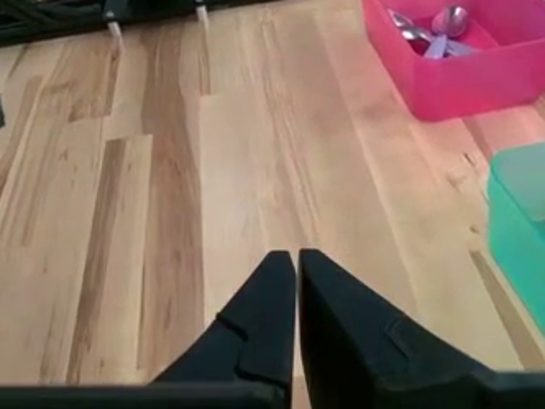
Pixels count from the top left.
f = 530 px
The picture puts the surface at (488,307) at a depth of 334 mm.
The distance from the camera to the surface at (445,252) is 365 mm.
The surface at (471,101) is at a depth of 440 mm.
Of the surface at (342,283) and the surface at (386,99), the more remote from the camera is the surface at (386,99).
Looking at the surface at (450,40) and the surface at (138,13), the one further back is the surface at (138,13).
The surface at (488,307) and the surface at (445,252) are 47 mm apart.
